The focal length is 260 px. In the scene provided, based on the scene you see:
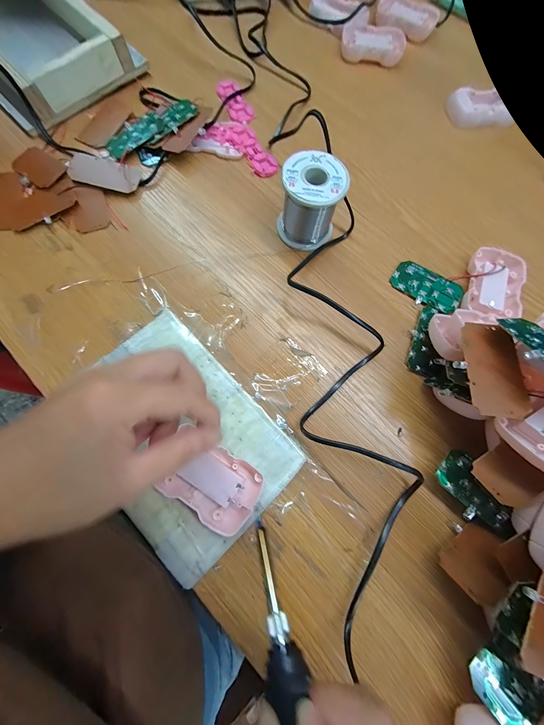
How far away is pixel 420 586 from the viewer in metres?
0.213

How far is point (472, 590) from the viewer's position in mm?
187

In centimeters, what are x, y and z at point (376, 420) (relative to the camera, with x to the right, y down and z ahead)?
(10.0, 5.6, 24.7)

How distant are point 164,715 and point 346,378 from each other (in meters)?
0.310

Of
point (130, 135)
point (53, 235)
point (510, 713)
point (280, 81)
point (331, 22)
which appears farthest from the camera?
point (331, 22)

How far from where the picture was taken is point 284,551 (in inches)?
8.50

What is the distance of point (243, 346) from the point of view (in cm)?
26.0

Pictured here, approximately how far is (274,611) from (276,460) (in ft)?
0.326

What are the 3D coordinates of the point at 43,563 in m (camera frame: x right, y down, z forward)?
(-0.175, 0.154, 0.197)

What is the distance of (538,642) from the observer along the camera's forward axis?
15.0cm

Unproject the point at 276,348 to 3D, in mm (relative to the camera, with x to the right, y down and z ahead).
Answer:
(5, -14, 260)

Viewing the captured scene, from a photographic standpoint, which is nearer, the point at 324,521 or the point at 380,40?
the point at 324,521

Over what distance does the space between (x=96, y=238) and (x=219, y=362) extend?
0.204 meters

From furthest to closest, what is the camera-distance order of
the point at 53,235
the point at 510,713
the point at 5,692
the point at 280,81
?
the point at 280,81
the point at 53,235
the point at 510,713
the point at 5,692

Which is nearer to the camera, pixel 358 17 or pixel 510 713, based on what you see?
pixel 510 713

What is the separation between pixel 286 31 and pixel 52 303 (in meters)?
0.539

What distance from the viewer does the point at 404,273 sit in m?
0.283

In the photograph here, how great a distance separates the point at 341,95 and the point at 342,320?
0.340 m

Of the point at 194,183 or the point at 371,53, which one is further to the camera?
the point at 371,53

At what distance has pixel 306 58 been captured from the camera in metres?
0.402

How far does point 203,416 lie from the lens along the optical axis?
154 mm

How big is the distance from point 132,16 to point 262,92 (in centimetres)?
29.1

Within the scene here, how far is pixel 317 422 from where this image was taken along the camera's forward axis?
0.244 meters
